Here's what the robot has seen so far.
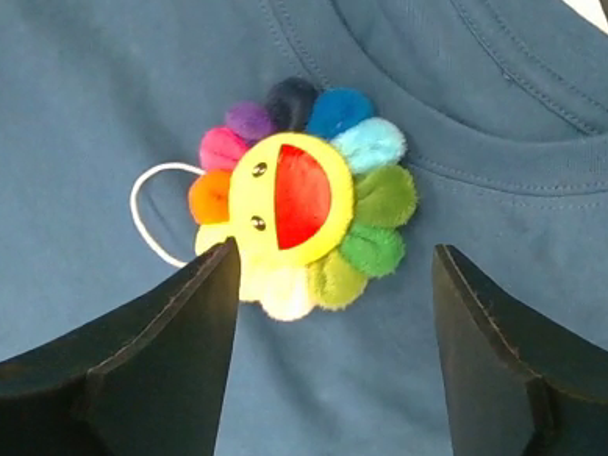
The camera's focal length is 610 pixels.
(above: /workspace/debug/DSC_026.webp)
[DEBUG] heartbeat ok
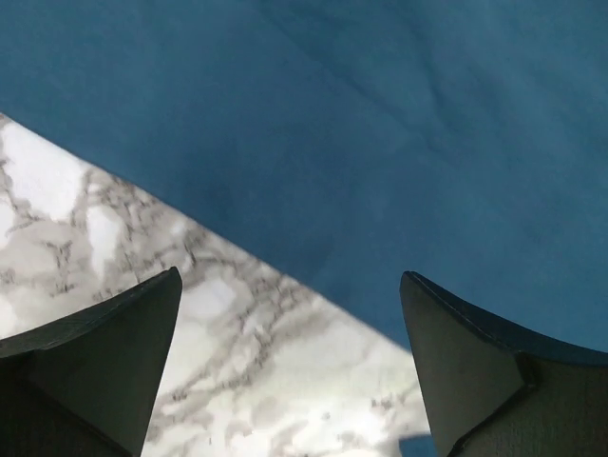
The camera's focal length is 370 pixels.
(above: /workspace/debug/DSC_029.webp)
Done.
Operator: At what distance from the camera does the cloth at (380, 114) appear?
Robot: About 17.7 cm.
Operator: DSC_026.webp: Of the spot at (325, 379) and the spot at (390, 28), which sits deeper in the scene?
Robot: The spot at (325, 379).
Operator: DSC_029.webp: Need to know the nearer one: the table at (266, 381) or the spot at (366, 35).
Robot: The spot at (366, 35).
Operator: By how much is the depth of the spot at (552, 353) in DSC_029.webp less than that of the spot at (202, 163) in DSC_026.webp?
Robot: 13.2 cm.
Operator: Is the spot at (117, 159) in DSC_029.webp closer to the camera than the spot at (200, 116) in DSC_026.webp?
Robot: Yes.
